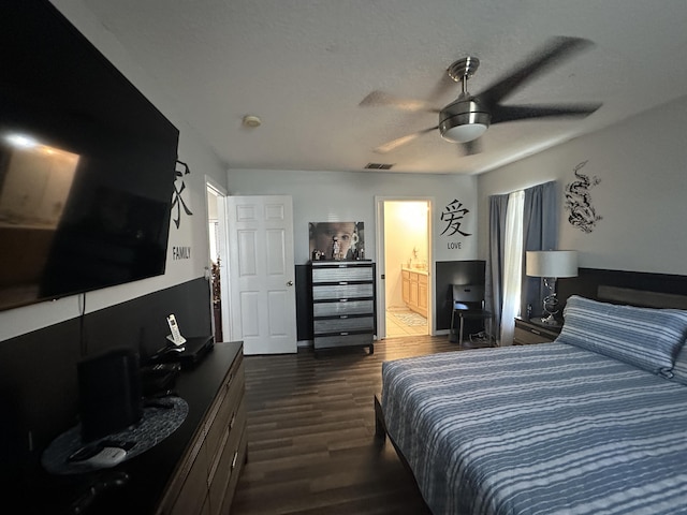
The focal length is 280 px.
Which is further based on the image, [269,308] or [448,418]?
[269,308]

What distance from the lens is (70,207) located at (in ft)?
2.99

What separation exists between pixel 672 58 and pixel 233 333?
14.5ft

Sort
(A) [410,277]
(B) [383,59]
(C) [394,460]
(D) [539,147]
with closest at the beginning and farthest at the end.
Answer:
(B) [383,59] < (C) [394,460] < (D) [539,147] < (A) [410,277]

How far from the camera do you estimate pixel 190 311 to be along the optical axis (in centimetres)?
227

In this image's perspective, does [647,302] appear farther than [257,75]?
Yes

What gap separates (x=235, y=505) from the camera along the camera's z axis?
1588 millimetres

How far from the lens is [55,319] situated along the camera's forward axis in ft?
3.41

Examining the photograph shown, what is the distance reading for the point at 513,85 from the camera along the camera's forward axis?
5.30ft

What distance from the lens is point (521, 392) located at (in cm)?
152

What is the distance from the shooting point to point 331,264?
3721mm

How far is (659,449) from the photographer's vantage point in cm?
110

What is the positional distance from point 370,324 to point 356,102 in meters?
2.71

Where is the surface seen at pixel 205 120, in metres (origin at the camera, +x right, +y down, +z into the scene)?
(-1.12, -1.11, 2.31)

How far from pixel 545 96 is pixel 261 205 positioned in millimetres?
3025

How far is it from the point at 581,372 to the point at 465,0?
2.11 meters

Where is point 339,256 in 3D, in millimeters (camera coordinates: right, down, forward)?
(-55, -8, 4137)

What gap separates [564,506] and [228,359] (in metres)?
1.61

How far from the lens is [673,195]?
7.05 feet

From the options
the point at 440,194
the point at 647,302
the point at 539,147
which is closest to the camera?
the point at 647,302

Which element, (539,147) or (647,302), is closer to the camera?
(647,302)

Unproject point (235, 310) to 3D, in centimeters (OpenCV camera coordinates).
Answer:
(-141, 69, 370)

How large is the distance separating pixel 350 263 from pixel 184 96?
8.14 feet
